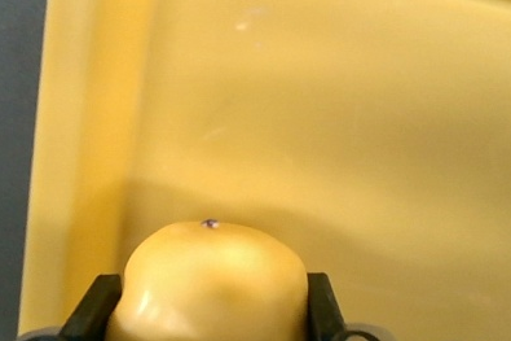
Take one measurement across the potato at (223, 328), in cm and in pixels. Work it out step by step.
Real size ≈ 5.2 cm
Edge pixels: (108, 328), (305, 328)
Apparent size = 305 - 108 = 197 px
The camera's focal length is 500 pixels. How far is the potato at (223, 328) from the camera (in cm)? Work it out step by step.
Distance = focal length × real size / apparent size = 500 × 5.2 / 197 = 13.2 cm
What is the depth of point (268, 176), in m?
0.179
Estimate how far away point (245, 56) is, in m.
0.169
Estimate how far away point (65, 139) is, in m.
0.156
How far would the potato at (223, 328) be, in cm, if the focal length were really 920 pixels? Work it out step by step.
Distance = focal length × real size / apparent size = 920 × 5.2 / 197 = 24.3 cm
